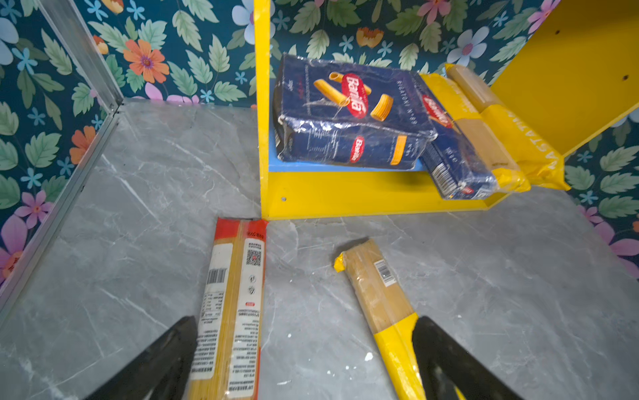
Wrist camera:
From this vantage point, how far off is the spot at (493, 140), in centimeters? I'd estimate 34.9 centimeters.
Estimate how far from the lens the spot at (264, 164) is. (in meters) 0.298 meters or so.
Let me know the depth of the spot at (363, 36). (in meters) Depth: 0.502 meters.
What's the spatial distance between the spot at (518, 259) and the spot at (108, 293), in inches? It's about 28.8 inches.
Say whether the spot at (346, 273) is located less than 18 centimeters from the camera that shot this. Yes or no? No
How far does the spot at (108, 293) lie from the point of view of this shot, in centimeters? The camera is 32.2 centimeters from the spot at (108, 293).
